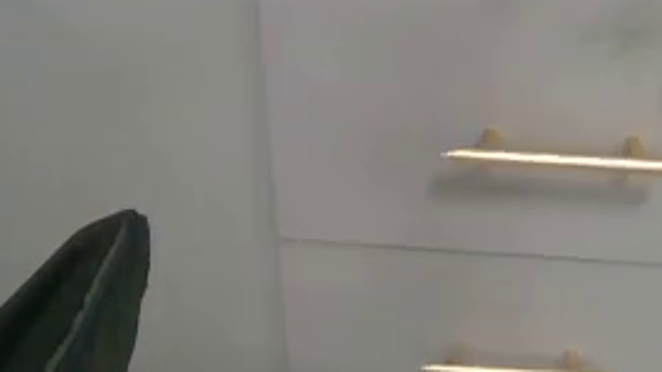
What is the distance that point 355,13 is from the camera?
0.503 metres

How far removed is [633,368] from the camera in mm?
706

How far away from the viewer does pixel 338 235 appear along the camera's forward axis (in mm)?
629

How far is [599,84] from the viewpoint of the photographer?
0.518 m

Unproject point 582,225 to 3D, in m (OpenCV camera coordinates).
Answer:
(0.191, 0.030, 0.599)

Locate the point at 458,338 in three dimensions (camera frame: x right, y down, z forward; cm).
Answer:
(11.4, 13.5, 70.1)

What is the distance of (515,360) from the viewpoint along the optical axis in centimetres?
72.0

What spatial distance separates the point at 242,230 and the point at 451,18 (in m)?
0.242

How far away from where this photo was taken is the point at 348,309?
0.684 meters

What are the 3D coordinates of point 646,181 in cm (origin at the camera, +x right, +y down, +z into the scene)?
(22.8, -0.4, 56.6)

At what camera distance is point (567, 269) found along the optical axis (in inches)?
24.75

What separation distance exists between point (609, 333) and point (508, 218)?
0.553 feet

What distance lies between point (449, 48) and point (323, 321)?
0.287 m

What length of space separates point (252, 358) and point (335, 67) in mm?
328

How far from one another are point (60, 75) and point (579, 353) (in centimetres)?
48.2

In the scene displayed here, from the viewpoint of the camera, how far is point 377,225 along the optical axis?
0.618 m

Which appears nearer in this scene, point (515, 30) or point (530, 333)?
point (515, 30)

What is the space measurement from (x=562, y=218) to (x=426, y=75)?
162mm

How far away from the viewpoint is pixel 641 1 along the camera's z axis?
1.571 feet
